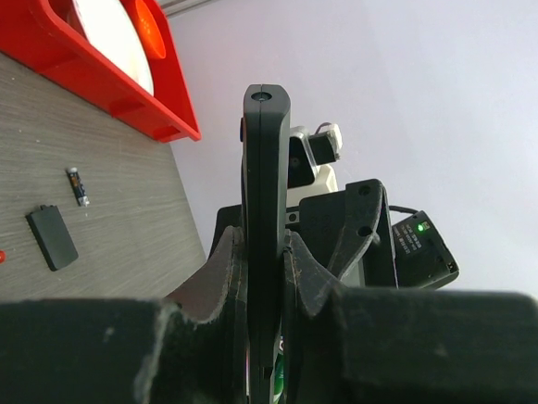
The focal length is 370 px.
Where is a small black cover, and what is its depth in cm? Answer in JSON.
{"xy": [46, 223], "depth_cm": 32.7}
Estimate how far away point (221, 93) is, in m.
0.807
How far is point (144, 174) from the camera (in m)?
0.595
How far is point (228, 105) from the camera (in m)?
0.806
